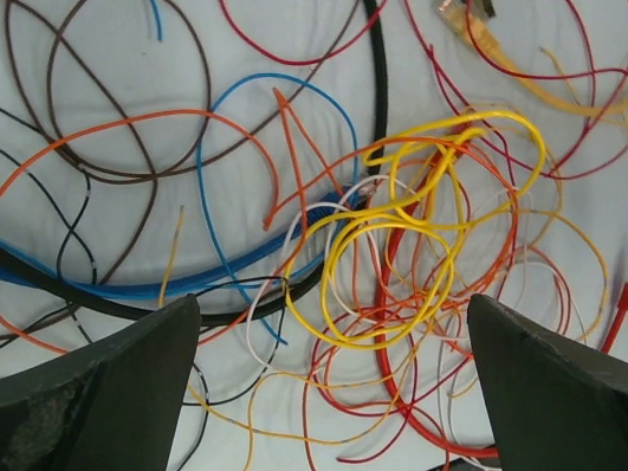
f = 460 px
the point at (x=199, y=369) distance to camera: 23.5 cm.
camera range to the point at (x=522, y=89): 28.8 cm.
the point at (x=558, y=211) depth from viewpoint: 31.2 cm.
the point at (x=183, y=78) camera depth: 21.7 cm.
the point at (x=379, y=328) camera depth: 26.7 cm.
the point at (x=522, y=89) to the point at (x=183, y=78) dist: 20.5 cm.
